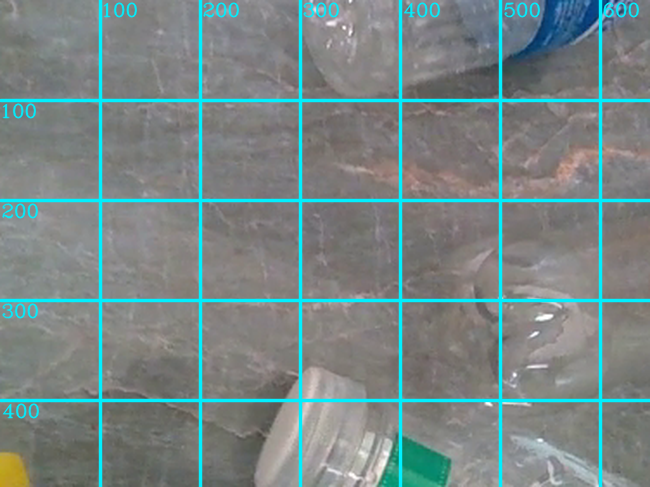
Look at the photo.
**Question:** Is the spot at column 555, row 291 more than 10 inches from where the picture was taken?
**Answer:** no

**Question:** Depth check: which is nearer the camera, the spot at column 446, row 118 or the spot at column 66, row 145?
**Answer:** spot at column 66, row 145

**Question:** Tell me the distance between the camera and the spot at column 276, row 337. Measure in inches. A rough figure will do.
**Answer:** 9

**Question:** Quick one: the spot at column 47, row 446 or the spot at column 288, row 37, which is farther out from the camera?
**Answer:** spot at column 288, row 37

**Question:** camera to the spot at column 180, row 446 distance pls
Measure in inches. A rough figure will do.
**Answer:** 9

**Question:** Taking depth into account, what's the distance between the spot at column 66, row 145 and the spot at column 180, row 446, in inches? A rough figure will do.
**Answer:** 4

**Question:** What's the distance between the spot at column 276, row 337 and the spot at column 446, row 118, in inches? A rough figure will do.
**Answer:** 4

